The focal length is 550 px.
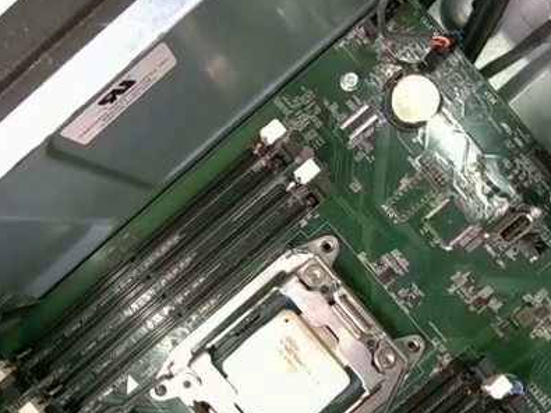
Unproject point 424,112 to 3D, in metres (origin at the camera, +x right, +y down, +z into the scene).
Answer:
(0.061, -0.038, 0.231)

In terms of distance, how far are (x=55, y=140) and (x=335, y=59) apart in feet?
0.477

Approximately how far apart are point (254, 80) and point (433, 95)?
0.077 meters

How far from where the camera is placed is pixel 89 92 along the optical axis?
0.284ft

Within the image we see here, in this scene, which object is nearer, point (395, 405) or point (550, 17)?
point (395, 405)

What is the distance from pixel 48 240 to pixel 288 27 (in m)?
0.104

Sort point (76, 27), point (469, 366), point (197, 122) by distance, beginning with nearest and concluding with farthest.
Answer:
1. point (76, 27)
2. point (197, 122)
3. point (469, 366)

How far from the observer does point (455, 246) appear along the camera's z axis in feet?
0.764

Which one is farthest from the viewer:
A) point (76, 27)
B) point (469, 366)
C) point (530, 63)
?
point (530, 63)

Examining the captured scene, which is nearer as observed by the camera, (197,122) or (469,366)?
(197,122)

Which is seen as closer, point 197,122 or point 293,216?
point 197,122

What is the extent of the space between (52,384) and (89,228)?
7.6 centimetres

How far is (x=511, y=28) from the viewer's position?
0.253 m

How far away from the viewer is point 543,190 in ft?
0.768

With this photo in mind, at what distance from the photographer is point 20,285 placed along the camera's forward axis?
0.209 m

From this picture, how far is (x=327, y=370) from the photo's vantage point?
223 millimetres

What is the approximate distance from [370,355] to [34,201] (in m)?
0.146

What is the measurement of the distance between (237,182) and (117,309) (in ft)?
0.243

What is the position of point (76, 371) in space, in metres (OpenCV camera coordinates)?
(-0.085, 0.071, 0.229)

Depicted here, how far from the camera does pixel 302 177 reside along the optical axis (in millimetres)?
217

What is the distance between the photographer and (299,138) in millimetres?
235

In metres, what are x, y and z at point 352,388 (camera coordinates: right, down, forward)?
(0.032, 0.076, 0.225)

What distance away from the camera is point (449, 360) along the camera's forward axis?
230 mm
